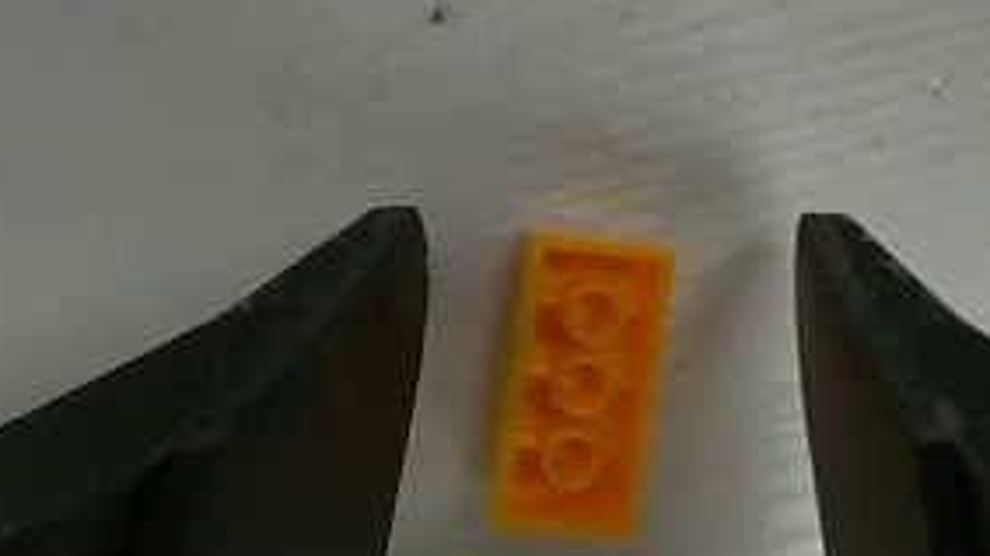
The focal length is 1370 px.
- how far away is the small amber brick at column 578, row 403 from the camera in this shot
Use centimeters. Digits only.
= 14.8
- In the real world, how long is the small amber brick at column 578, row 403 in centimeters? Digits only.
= 3.2
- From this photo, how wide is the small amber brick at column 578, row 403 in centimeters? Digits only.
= 1.7
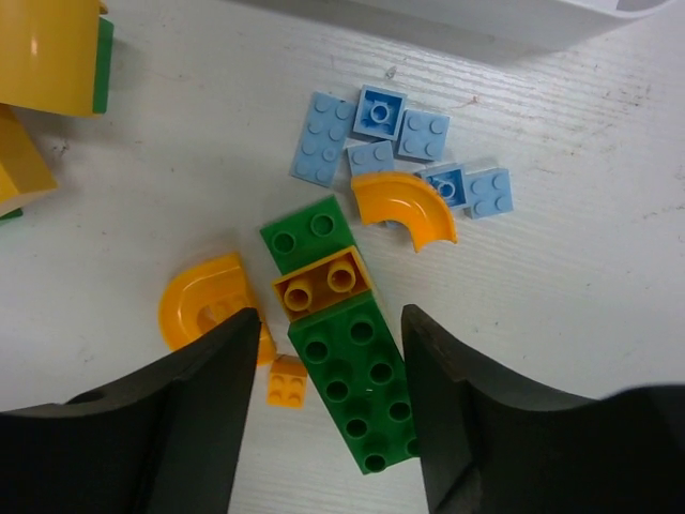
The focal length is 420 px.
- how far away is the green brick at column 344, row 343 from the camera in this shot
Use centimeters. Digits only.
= 14.0
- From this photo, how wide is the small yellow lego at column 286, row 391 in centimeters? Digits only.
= 1.6
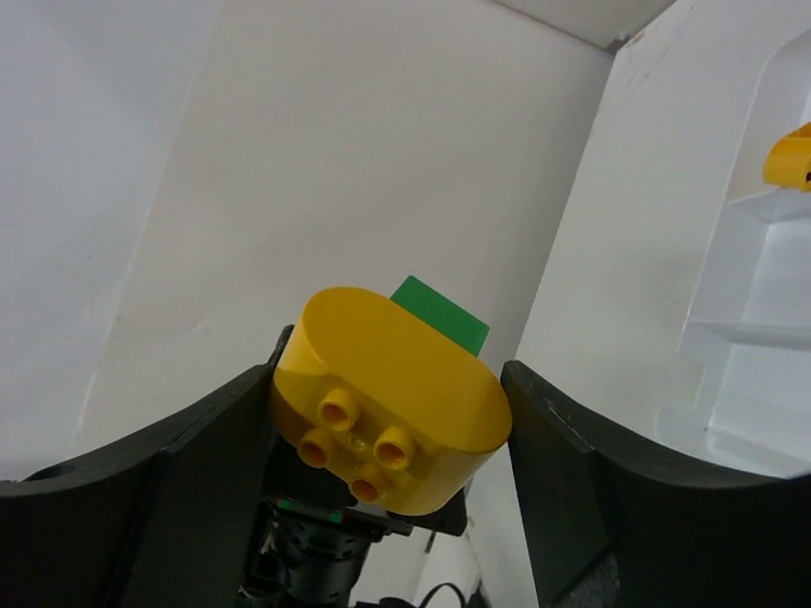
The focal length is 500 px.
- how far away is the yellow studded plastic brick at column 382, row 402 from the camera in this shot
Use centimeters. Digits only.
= 11.2
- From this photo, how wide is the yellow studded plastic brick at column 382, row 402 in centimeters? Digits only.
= 5.5
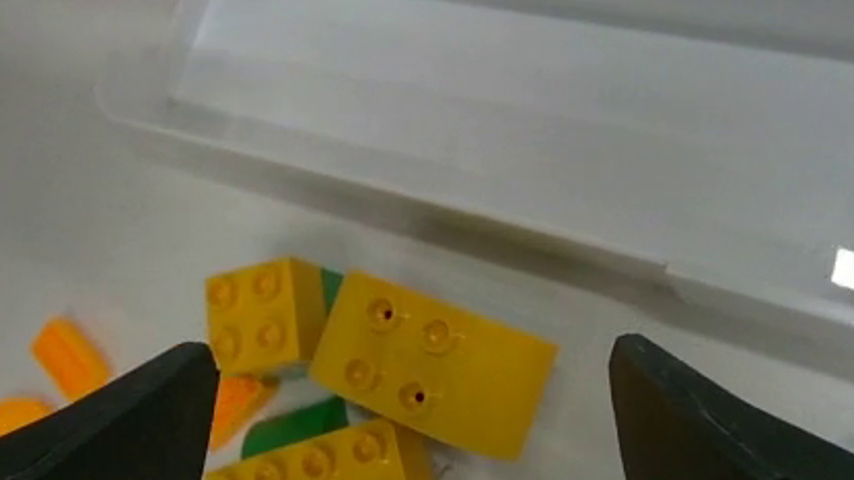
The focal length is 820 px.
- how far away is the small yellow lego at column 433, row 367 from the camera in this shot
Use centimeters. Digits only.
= 19.8
